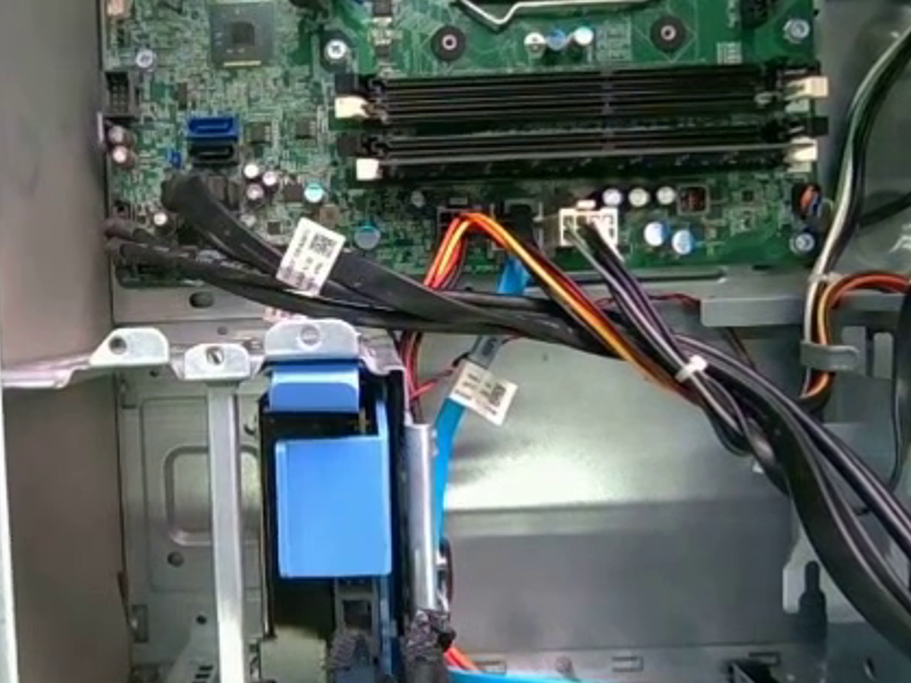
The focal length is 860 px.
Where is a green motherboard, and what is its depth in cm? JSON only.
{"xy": [207, 38], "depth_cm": 29.8}
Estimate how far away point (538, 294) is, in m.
0.262
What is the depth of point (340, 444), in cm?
15.2
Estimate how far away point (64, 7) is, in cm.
26.3
